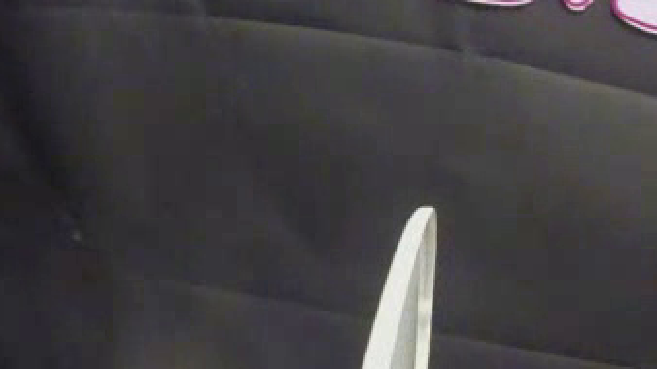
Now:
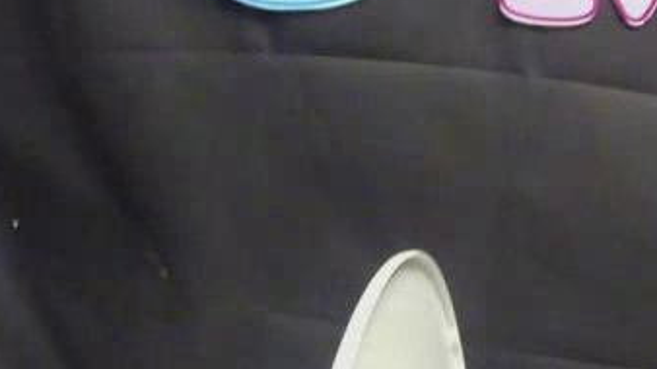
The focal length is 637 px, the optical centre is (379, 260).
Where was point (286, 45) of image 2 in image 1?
[220, 8]
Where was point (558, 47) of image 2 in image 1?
[496, 26]
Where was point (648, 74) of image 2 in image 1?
[584, 59]
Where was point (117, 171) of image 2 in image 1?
[35, 131]
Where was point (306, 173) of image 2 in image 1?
[227, 140]
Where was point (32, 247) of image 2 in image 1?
out of view
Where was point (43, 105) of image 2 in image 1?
out of view
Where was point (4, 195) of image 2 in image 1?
out of view
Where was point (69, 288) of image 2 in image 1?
out of view
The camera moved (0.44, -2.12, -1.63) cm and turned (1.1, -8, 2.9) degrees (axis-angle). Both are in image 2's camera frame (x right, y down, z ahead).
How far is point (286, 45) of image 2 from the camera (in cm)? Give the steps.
In image 1: (220, 8)
Lens distortion: too large to triangulate
Depth by eye: about 73.6 cm
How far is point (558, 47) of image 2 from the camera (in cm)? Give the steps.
In image 1: (496, 26)
Lens distortion: too large to triangulate
Depth by eye: about 67.6 cm
